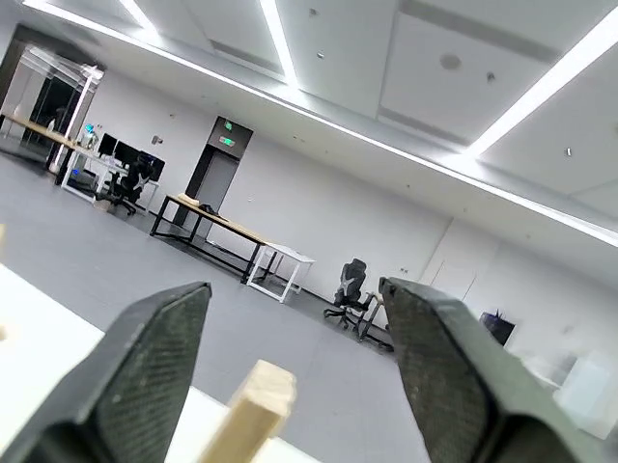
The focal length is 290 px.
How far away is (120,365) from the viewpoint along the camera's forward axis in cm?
5.4

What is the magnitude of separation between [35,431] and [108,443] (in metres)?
0.012

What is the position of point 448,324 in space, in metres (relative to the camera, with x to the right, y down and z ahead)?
(0.031, 0.015, 0.064)

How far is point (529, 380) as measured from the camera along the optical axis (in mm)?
54

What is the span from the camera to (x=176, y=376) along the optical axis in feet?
0.244

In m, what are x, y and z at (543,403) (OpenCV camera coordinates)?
(0.040, 0.025, 0.049)

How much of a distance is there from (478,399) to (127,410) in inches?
2.57

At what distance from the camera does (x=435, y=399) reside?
6.5 cm

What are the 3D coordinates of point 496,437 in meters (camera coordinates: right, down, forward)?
(0.033, 0.032, 0.051)

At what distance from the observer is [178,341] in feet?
0.247

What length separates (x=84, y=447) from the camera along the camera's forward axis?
4.6 cm

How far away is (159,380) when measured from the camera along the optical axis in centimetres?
6.6

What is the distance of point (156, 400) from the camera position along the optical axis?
0.065 meters

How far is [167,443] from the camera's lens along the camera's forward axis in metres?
0.072
